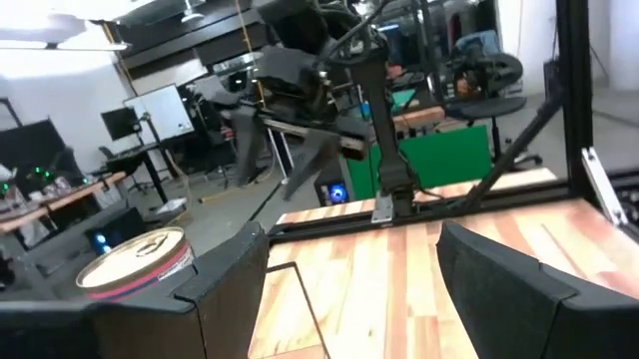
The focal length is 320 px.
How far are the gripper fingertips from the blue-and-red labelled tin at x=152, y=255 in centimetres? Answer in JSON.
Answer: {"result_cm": 22.0}
